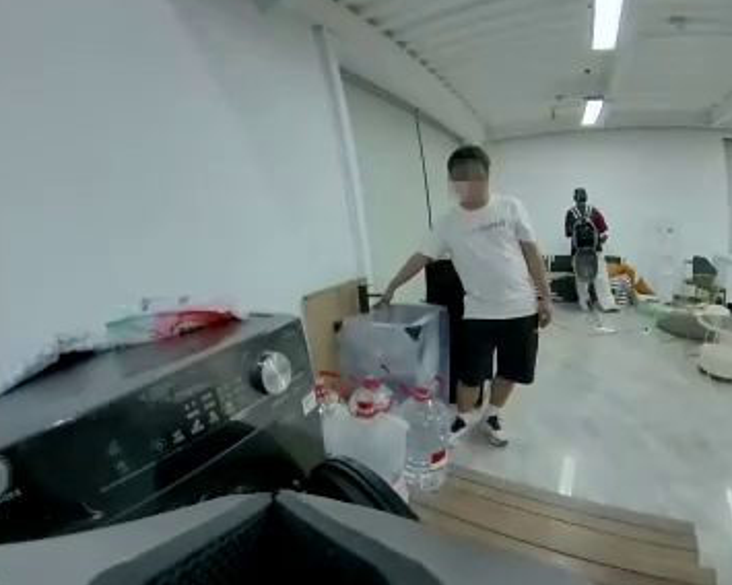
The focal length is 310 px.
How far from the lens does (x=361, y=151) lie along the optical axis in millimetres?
2426

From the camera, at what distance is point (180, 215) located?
102.8 cm

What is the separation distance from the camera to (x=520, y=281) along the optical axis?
1.592 m

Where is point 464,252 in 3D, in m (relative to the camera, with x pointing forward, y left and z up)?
(1.665, -0.510, 0.209)

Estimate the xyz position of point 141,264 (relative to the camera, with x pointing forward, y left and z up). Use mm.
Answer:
(894, 756, 121)

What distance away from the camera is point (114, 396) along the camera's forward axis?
249 mm

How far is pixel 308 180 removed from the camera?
164.4cm

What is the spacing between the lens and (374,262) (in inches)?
96.69

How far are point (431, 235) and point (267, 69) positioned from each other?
1.234 metres

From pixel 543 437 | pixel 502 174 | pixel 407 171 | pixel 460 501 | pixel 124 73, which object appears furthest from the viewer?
pixel 502 174

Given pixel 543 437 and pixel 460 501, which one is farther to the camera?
pixel 543 437

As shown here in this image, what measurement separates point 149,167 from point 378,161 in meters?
2.022

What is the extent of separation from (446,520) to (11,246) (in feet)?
5.894

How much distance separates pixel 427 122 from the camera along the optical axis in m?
3.657

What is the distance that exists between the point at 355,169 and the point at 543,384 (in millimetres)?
2132

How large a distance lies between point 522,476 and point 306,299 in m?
1.435

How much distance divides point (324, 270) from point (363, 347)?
0.472 m

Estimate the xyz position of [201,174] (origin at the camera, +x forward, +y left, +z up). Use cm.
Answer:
(110.6, 62.4, 49.6)

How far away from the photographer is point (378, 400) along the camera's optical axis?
3.572 ft

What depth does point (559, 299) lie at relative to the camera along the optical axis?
4.887 metres

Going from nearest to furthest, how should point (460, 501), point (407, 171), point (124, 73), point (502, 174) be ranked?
point (124, 73) < point (460, 501) < point (407, 171) < point (502, 174)

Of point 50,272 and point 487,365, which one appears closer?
point 50,272

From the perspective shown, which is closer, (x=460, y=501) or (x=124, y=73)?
(x=124, y=73)
